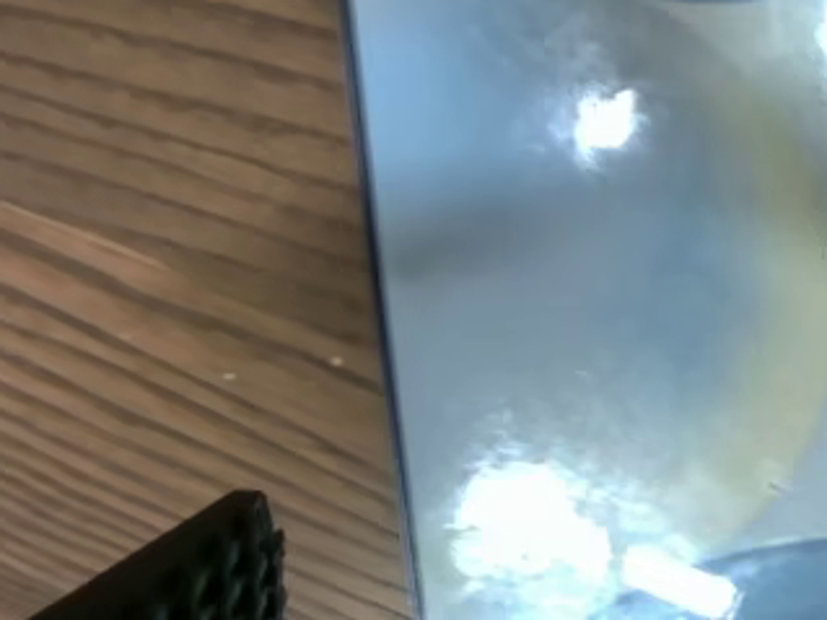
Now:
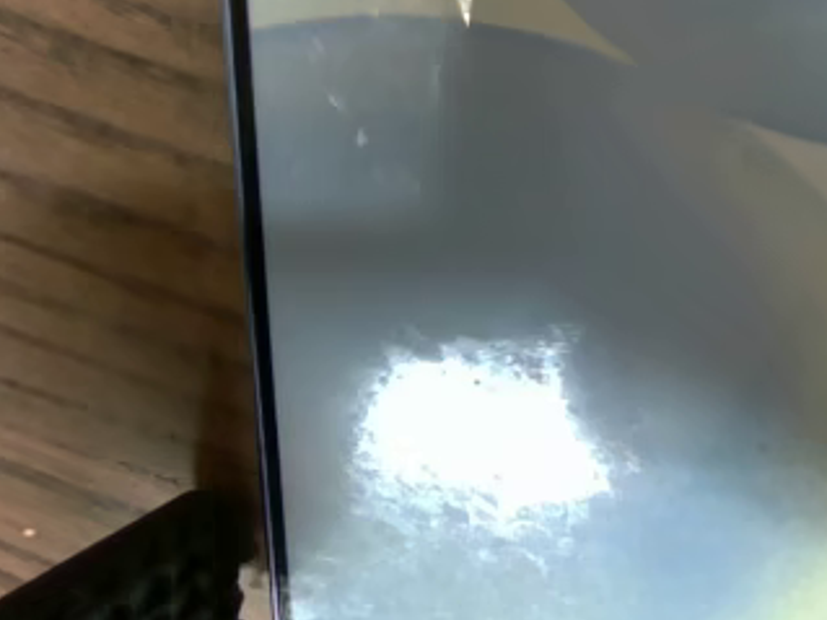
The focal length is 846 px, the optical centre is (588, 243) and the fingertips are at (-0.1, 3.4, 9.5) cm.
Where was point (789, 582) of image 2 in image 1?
[758, 357]
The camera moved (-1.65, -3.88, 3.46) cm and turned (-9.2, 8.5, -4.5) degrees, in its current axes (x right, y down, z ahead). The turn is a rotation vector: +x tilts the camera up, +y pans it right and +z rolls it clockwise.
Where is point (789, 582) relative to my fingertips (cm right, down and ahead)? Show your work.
In image 1: (758, 357)
Lens distortion: small
Without the rotation = (758, 357) rotated by (9.2, -8.5, 4.5) degrees = (625, 227)
Disparity in y = 227 − 582 = -355 px
Pixels from centre = 227 − 243 = -16 px
Depth = (focal length × move down − pixels from centre × move ahead) / disparity = (846 × (-3.88) − (-16) × 3.46) / (-355) = (-3282.48 − (-55.36)) / (-355) = -3227.12 / (-355) = 9.1 cm
Right of the camera = (x − centre x) × depth / focal length = (789 − 588) × 9.1 / 846 = 2.2 cm
Down from the camera = (y − centre y) × depth / focal length = (582 − 243) × 9.1 / 846 = 3.6 cm
From the fingertips = (right, down, depth) − fingertips = (2.2, 3.6, 9.1) − (-0.1, 3.4, 9.5) = (2.3, 0.2, -0.4) cm
Is that point where the fingertips would close? maybe
